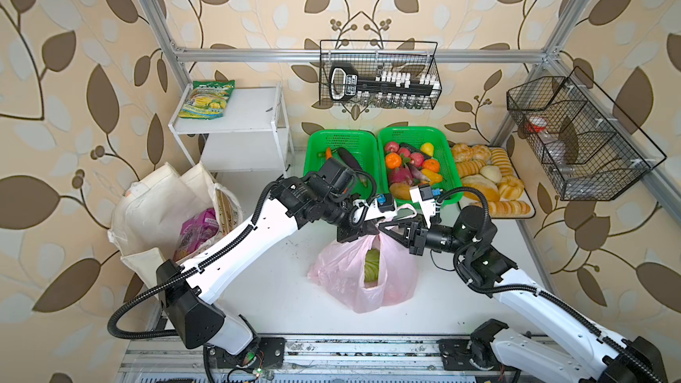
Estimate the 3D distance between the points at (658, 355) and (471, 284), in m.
0.254
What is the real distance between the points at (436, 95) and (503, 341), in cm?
64.1
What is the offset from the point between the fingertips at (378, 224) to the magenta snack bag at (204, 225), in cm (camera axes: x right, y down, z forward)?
-47.6, 2.9, 17.3
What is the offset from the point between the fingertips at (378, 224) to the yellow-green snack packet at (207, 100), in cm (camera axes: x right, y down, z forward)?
-47.4, -33.5, 18.9
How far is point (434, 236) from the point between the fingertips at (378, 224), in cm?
12.5
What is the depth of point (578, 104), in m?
0.786
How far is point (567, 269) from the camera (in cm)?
87.2
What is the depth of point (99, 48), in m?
0.679
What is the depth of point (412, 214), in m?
0.646
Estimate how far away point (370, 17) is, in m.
0.863
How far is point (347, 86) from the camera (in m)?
0.858
